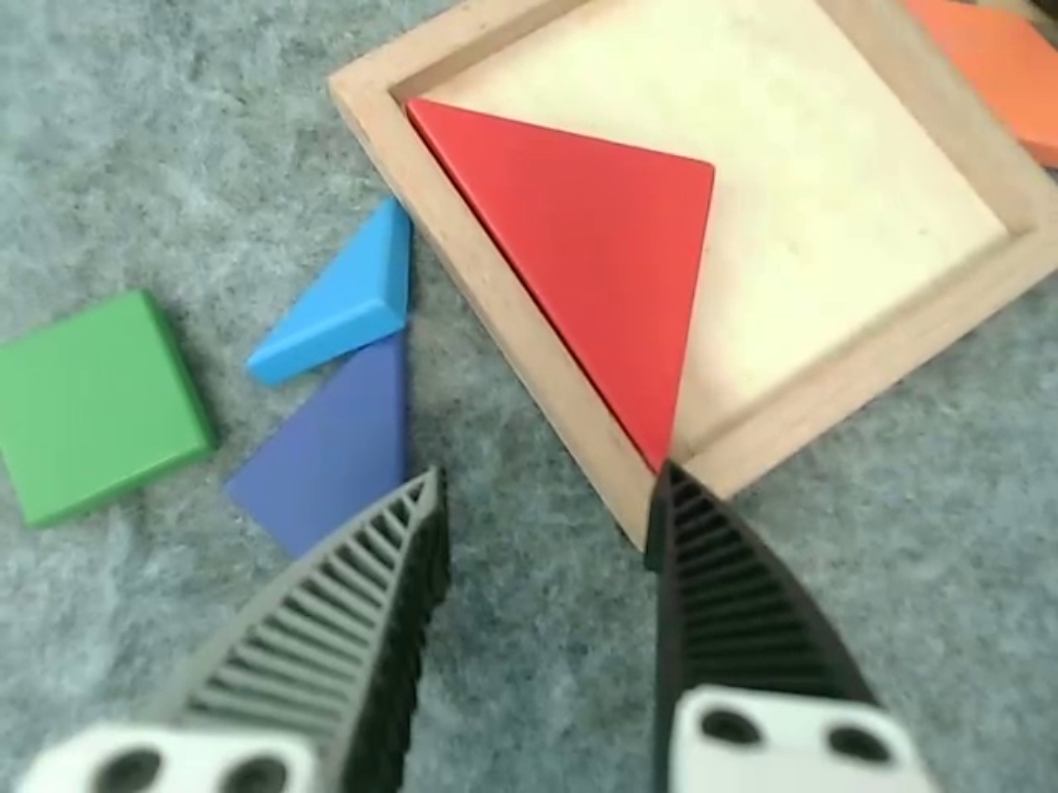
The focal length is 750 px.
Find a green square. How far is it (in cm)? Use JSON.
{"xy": [100, 398], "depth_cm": 14.5}
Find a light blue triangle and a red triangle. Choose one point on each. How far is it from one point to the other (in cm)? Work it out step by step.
Light blue triangle: pixel (339, 304), depth ≈ 14.7 cm
Red triangle: pixel (587, 248), depth ≈ 15.8 cm
Difference across the image ≈ 5.1 cm
Depth difference = 15.8 − 14.7 = 1.1 cm
Straight-line distance = √(difference across the image² + depth difference²) = √(5.1² + 1.1²) = 5.2 cm
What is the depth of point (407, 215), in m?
0.165
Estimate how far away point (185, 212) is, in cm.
16.3
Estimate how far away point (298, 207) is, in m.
0.166
